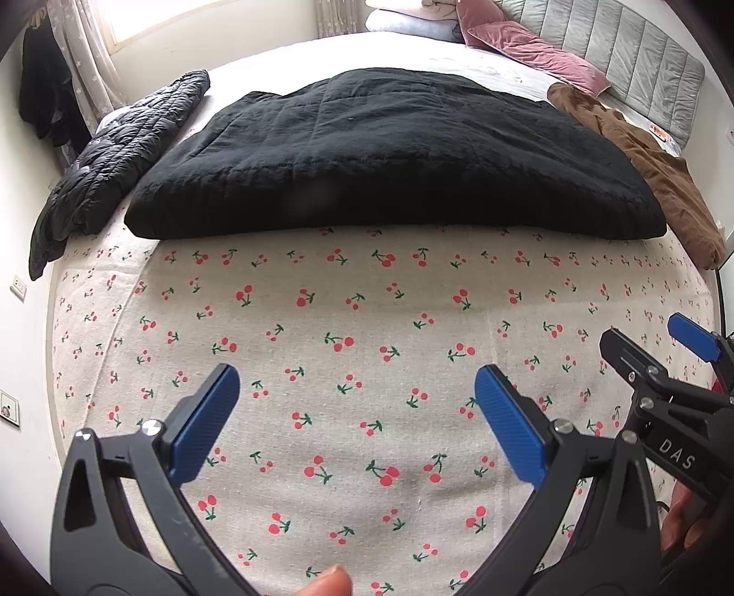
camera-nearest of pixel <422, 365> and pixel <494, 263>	pixel <422, 365>
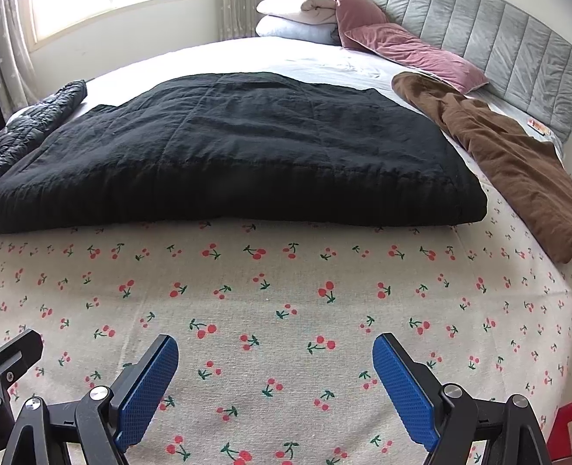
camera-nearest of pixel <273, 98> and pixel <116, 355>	pixel <116, 355>
